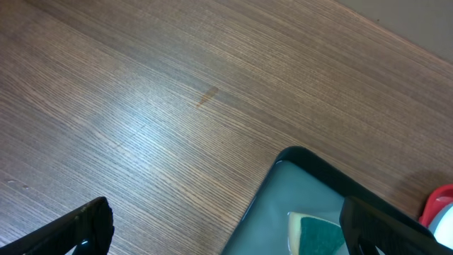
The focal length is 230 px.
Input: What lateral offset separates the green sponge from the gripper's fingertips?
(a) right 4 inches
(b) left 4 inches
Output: a
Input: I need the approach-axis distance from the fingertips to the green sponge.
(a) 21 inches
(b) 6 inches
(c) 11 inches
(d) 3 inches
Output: d
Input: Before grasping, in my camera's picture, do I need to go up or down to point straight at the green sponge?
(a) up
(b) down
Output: b
